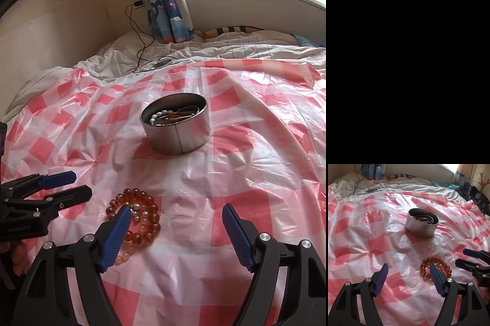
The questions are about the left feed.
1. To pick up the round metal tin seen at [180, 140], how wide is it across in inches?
3.4 inches.
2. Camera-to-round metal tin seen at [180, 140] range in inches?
7.6 inches.
